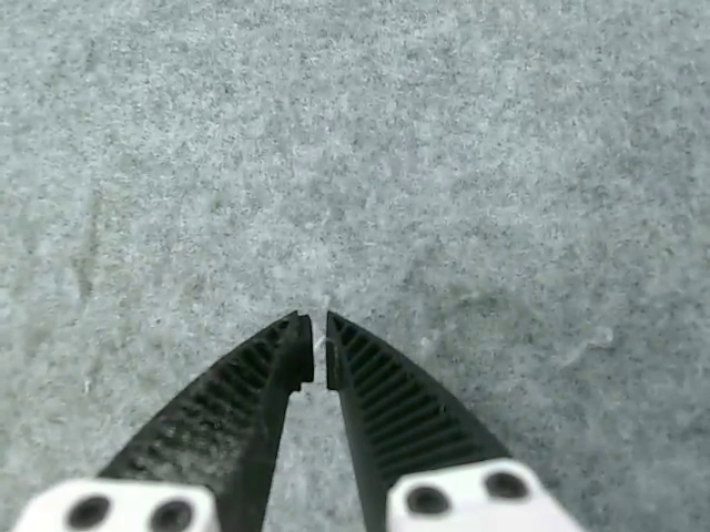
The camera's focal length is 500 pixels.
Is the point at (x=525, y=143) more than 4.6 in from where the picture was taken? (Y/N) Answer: Y
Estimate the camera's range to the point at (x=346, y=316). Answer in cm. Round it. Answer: 16 cm or so.
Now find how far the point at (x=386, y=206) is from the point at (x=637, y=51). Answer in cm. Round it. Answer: The distance is about 10 cm.
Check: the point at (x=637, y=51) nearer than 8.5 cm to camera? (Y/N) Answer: N
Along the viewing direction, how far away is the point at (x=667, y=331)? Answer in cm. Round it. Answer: Its depth is about 15 cm.
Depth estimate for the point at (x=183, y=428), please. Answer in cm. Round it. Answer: Maybe 9 cm.
